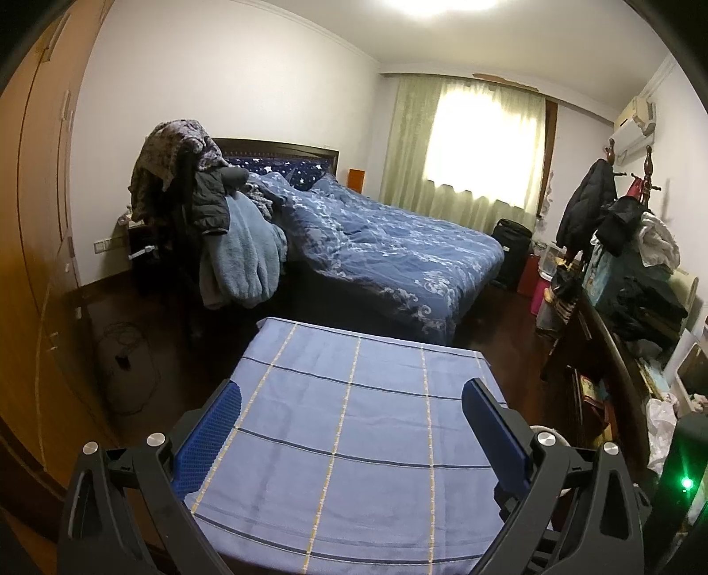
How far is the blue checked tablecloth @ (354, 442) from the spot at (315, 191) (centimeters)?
227.9 cm.

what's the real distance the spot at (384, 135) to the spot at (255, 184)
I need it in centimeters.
297.5 cm.

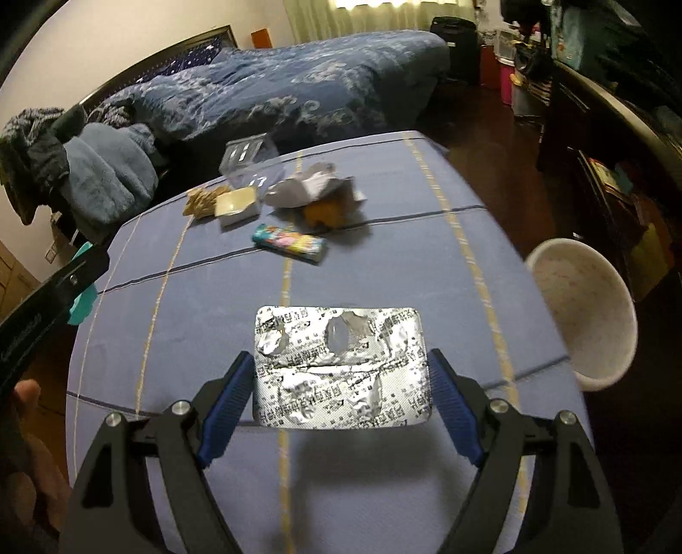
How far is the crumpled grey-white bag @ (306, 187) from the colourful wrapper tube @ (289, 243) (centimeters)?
5.2 cm.

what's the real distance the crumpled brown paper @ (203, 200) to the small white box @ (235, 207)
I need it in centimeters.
5.7 cm.

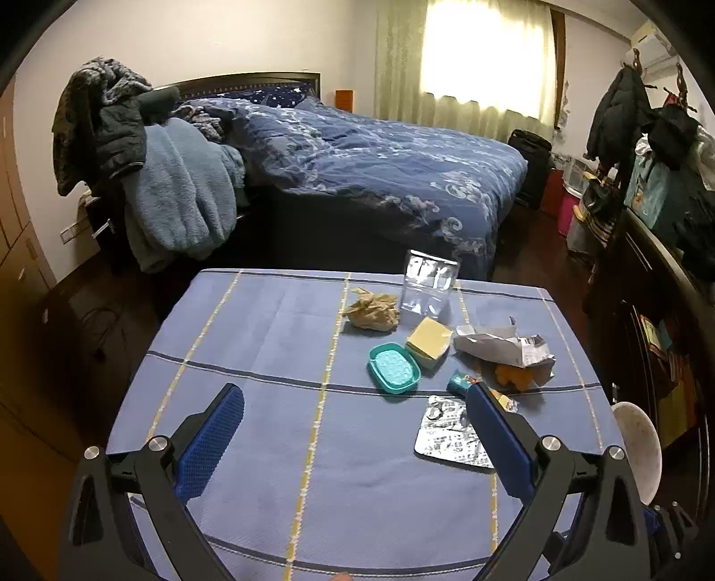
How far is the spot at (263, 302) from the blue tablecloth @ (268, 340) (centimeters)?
6.6 cm.

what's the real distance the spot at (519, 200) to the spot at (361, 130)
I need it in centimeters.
208.3 cm.

